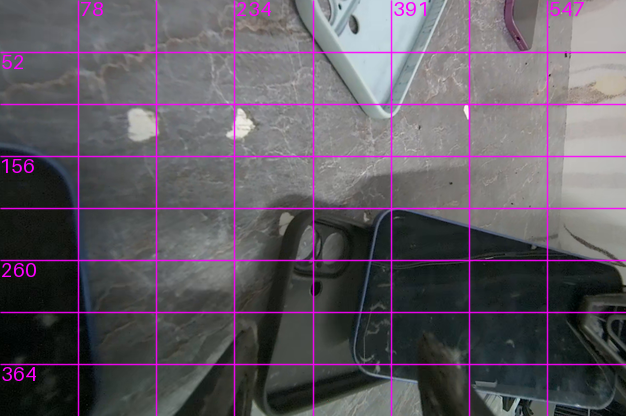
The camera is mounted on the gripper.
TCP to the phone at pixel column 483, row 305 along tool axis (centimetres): 3.6
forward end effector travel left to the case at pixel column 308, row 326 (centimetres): 2.4
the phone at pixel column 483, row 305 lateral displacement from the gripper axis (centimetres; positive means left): -7.3
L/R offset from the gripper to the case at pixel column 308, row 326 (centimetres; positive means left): 1.2
